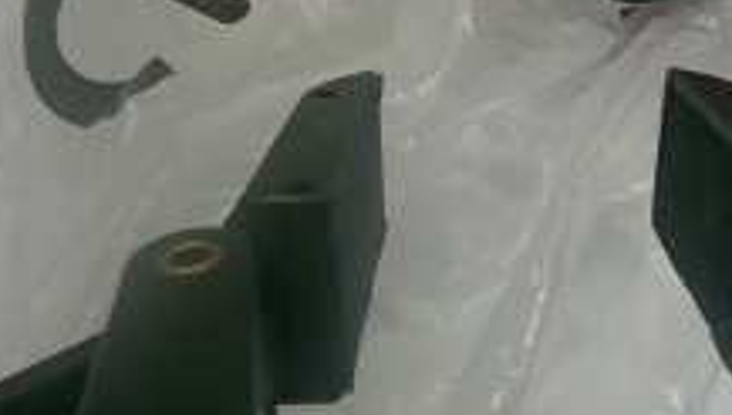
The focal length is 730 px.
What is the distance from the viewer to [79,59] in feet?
0.30

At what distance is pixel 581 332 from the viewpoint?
0.17 meters

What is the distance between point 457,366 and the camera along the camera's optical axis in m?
0.16

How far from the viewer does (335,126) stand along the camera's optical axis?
0.09 metres

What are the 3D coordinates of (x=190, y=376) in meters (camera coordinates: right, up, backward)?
(-0.014, -0.013, -0.062)

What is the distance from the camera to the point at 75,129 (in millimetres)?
94

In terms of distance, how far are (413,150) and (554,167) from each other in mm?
36

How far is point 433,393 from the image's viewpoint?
162mm

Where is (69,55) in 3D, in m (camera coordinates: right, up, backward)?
(-0.034, 0.018, -0.091)

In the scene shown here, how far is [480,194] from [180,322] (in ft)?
0.39

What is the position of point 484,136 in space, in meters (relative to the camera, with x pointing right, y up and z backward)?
(0.030, 0.018, -0.180)

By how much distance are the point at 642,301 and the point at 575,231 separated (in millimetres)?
23

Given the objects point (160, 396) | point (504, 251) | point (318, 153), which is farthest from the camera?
point (504, 251)

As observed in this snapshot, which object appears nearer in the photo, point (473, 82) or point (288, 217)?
point (288, 217)

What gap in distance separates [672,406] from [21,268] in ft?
0.47

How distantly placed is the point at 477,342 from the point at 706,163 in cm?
8.9

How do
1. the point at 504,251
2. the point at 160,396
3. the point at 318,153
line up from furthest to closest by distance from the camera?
1. the point at 504,251
2. the point at 318,153
3. the point at 160,396

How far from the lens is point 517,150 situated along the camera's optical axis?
180mm

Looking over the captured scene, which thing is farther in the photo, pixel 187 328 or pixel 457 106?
pixel 457 106

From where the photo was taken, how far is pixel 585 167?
7.12 inches

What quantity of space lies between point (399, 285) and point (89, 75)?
0.10 m

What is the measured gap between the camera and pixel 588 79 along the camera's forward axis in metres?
0.18
